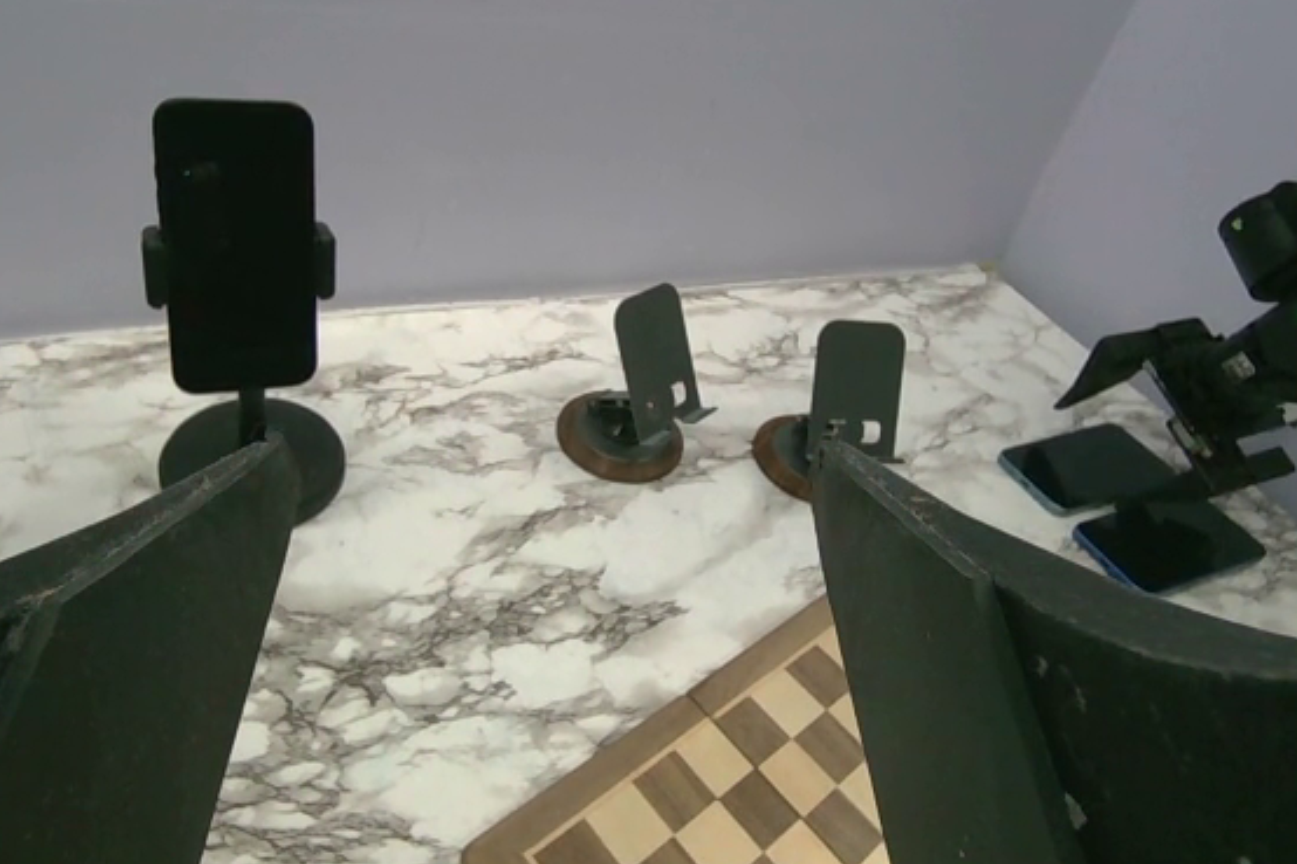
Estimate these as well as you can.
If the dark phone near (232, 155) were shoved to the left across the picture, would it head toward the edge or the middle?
the edge
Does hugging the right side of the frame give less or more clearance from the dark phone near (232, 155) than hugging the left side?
more
